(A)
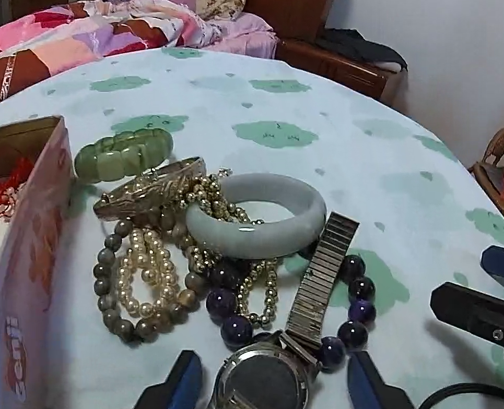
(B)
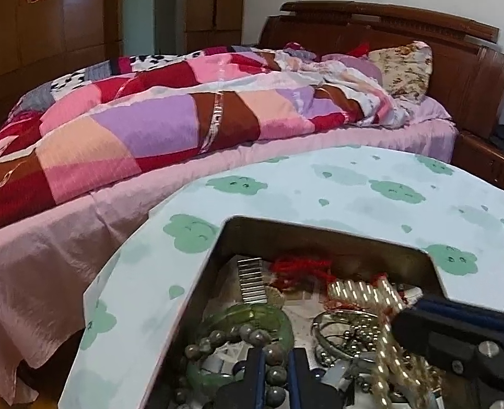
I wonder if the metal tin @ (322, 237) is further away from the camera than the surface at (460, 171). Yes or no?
No
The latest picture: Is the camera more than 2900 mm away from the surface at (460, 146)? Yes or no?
No
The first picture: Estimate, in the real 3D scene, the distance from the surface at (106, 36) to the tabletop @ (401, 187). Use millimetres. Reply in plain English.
Around 1055 mm.
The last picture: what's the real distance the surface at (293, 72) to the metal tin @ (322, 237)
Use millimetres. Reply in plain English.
Close to 1368 mm.
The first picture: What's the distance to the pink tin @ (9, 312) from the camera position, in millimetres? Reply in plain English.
About 82 mm.
